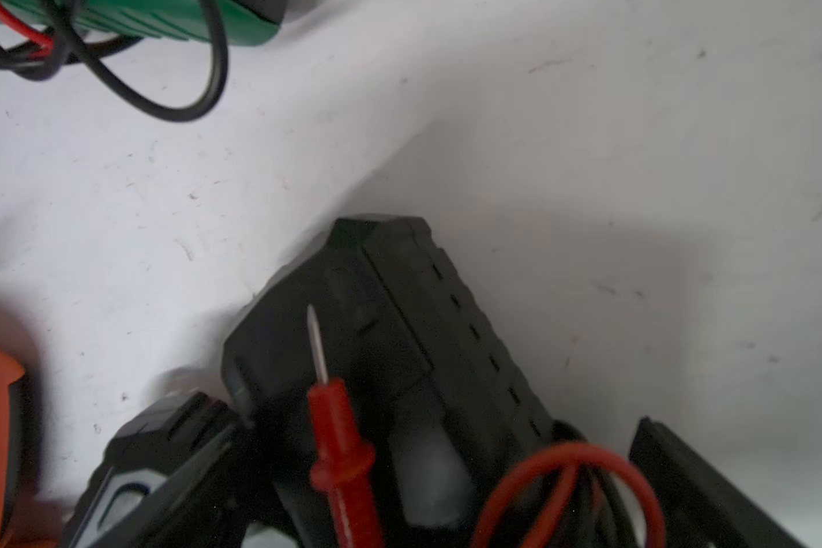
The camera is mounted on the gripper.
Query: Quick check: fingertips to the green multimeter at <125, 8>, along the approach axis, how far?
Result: About 3.8 cm
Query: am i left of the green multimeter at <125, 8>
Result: No
